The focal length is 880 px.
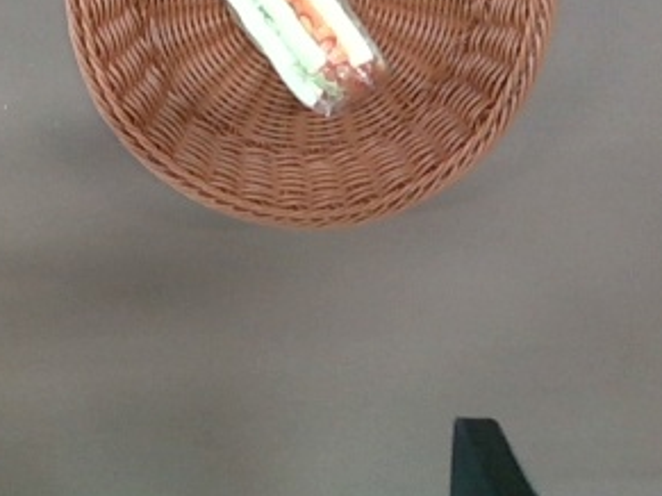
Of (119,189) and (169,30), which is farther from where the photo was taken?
(119,189)

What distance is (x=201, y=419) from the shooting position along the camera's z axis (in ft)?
2.243

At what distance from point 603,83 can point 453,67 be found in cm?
10.7

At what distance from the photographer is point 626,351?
0.678 meters

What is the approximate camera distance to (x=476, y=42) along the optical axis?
56.7cm

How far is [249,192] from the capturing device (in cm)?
57.5

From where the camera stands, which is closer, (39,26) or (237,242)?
(39,26)

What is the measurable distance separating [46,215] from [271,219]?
0.170 metres

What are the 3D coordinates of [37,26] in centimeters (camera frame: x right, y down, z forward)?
(-19.7, -14.9, 56.8)

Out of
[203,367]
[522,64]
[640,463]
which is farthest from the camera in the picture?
[640,463]

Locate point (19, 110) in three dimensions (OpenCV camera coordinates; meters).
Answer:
(-0.215, -0.095, 0.588)

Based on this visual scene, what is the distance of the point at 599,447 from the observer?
70.7 cm

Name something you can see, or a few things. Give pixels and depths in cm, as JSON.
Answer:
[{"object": "sandwich", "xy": [287, 1], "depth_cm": 48.1}]

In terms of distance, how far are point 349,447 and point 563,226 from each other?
0.232 metres

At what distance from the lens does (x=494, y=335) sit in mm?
669

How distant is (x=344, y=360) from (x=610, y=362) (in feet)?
0.645

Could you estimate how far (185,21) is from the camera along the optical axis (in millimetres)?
560

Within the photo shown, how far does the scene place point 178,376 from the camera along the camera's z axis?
669 mm
